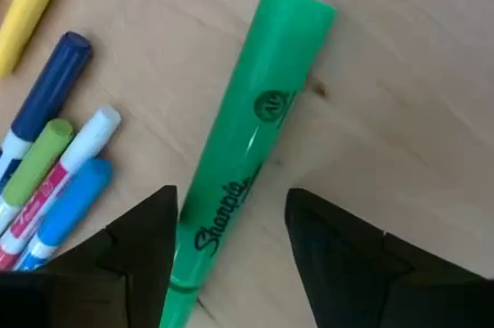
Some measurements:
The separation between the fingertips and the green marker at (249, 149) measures 24mm.
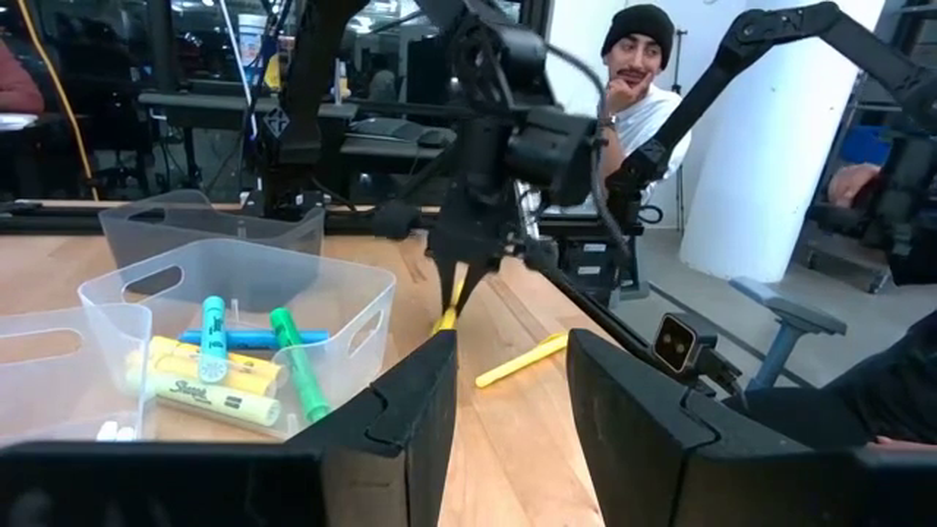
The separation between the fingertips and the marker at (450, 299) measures 390mm.
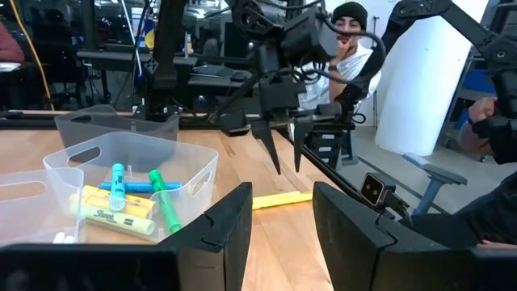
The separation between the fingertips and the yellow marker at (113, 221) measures 319mm.
